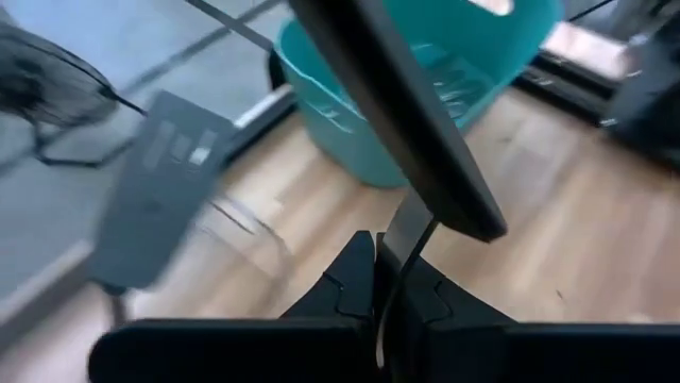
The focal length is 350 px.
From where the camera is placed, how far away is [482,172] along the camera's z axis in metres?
0.397

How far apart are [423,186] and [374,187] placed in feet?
1.070

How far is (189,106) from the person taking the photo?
282 mm

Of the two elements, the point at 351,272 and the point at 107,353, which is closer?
the point at 107,353

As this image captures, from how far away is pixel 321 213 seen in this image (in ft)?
1.206

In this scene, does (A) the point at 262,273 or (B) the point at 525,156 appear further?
(B) the point at 525,156

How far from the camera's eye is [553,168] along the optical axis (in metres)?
0.400

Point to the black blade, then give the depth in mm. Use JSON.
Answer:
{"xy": [393, 106], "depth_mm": 49}

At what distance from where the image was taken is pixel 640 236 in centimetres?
35.5

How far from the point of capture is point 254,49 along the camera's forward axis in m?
1.857

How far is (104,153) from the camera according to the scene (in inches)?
57.22

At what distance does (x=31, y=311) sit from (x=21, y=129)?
174.5 centimetres

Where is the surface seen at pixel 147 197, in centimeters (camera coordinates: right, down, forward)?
(-13.9, 0.2, 24.4)

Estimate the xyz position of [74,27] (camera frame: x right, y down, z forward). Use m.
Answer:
(-1.531, -0.956, 1.948)

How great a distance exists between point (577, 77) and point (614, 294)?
29.1cm

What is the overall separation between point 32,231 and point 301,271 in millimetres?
1465

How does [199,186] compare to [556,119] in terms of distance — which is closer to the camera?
[199,186]

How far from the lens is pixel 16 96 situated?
1160 millimetres
